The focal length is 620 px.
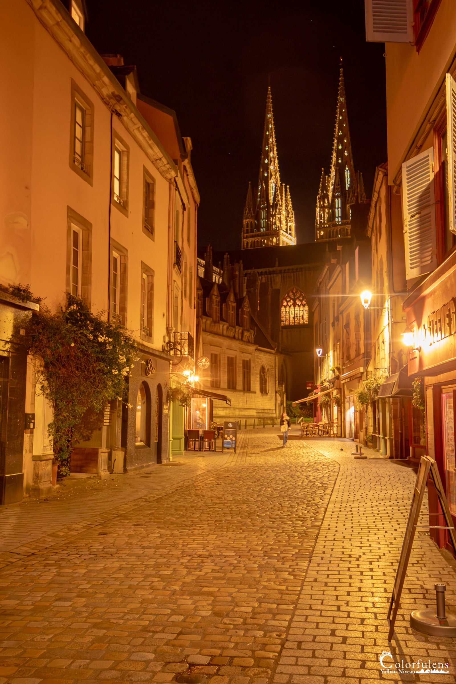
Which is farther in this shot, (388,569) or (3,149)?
(3,149)

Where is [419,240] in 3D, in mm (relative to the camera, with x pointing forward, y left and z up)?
(7910, -2433, 1291)

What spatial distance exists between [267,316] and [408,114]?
183 ft

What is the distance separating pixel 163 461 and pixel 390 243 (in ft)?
32.2

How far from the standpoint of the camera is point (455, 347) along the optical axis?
245 inches

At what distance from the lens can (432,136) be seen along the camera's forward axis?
25.4 feet

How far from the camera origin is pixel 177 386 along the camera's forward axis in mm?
21000

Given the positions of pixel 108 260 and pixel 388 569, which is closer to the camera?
pixel 388 569

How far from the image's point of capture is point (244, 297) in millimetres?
52906

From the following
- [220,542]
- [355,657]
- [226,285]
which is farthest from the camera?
[226,285]

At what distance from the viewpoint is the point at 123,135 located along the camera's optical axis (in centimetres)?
1658

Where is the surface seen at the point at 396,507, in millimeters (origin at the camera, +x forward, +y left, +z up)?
(10219, -2751, -2704)

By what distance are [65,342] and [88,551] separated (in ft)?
16.3

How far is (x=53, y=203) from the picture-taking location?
481 inches

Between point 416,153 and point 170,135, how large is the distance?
1478cm

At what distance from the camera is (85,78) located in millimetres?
14023

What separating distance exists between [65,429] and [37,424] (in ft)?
2.83

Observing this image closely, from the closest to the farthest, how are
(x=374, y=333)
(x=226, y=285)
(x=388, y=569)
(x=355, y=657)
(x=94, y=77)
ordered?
(x=355, y=657), (x=388, y=569), (x=94, y=77), (x=374, y=333), (x=226, y=285)

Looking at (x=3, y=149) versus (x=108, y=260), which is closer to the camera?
(x=3, y=149)

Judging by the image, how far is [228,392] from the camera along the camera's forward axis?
47969mm

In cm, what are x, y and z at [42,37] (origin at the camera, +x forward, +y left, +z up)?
(1176, 350, 574)

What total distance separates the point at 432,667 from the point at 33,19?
11932 mm

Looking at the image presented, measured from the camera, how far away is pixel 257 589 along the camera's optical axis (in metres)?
5.65
